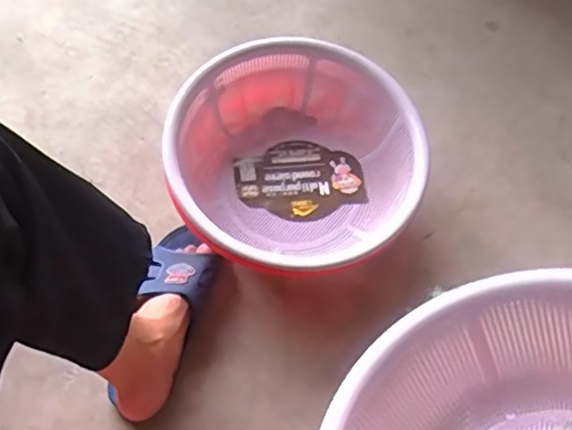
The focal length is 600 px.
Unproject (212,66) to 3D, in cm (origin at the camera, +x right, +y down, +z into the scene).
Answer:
(-10.0, -20.3, 81.5)

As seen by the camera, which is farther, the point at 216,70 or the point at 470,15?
the point at 470,15

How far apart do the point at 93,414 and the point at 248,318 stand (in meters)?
0.227

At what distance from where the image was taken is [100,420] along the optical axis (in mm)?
744

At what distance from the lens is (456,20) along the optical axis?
3.609 feet

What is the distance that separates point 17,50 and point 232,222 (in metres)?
0.518

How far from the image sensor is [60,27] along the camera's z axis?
1039mm

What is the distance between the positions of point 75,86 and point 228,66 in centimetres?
31.1

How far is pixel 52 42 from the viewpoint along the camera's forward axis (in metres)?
1.020

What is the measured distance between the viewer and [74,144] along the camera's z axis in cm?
93.3

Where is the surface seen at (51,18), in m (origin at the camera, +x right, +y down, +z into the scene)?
(-0.415, -0.347, 1.056)

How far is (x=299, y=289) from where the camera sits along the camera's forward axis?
2.696 feet

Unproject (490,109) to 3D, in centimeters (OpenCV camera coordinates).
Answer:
(34.0, -17.5, 99.4)

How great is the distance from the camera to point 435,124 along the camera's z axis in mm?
970

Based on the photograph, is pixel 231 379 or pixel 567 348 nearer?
pixel 567 348

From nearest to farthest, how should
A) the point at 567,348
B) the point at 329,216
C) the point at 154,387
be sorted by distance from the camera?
the point at 567,348 < the point at 154,387 < the point at 329,216

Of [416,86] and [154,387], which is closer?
[154,387]

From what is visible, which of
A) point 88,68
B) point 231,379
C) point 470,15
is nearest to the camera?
point 231,379

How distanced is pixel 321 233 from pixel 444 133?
28.2 cm

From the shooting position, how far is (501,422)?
1.736 feet

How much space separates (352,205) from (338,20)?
1.311 ft

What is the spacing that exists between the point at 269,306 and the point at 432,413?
314mm

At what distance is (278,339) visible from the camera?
0.796 meters
